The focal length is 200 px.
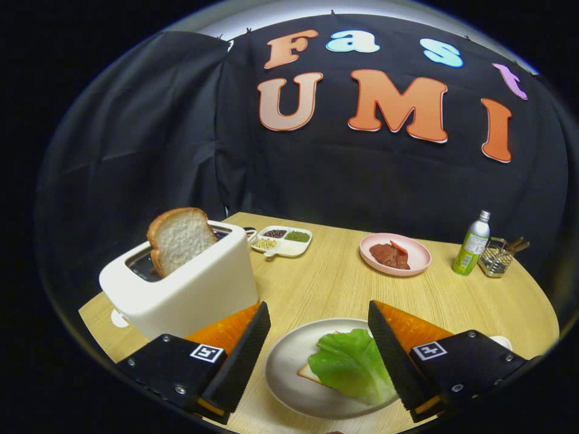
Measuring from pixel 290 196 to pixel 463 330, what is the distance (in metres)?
0.847

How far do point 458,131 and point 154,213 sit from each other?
4.207 ft

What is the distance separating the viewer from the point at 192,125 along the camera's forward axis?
79.1 cm

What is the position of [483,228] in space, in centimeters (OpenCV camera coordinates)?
(45.5, 2.6, 29.8)

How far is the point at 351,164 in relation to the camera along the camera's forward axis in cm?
70.4

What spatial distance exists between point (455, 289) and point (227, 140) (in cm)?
114.4

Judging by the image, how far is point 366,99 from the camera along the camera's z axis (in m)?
0.567

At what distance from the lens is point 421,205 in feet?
2.029

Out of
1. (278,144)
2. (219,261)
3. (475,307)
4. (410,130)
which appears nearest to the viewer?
(219,261)

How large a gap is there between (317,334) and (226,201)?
3.120 ft

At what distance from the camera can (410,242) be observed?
51.8 centimetres

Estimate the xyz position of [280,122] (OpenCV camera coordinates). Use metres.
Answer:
(-0.056, -0.478, 0.786)

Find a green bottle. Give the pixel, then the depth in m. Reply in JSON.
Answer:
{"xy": [471, 243], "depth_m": 0.325}

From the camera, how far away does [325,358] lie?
0.590ft

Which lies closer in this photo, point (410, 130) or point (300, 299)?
point (300, 299)

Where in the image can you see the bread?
[308,374]

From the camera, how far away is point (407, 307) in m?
0.296

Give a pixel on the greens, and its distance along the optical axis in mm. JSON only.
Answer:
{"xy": [353, 364], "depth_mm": 161}

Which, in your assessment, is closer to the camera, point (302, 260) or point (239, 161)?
point (302, 260)

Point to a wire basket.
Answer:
(497,258)

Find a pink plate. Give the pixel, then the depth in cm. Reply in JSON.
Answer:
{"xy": [395, 254], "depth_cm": 43.8}

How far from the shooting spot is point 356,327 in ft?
0.786

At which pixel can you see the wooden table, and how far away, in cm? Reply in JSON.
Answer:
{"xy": [326, 280], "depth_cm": 40.8}
